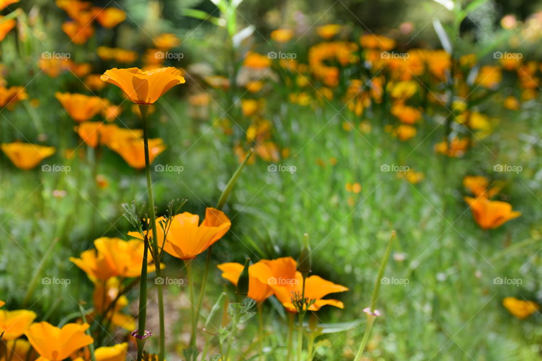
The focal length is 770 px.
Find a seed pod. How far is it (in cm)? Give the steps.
Position in the image: (305, 257)
Edge pixels: (304, 277), (306, 233)
Size in pixels = √((306 - 304)² + (277 - 233)²) = 44 px
True size ≈ 2.8 cm
Distance from the camera = focal length · true size / size in pixels = 770 · 2.8 / 44 = 49.0 cm
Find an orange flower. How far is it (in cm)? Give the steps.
Position in the image: (191, 233)
Edge pixels: (129, 235), (231, 223)
Size in pixels = √((231 - 129)² + (235 - 223)²) = 103 px
True size ≈ 6.2 cm
Distance from the camera = focal length · true size / size in pixels = 770 · 6.2 / 103 = 46.3 cm
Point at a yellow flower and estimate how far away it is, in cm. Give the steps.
Position in the image: (144, 82)
Edge pixels: (101, 79), (183, 83)
Size in pixels = √((183 - 101)² + (83 - 79)²) = 82 px
True size ≈ 4.8 cm
Distance from the camera = focal length · true size / size in pixels = 770 · 4.8 / 82 = 45.1 cm
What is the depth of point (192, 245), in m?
0.462
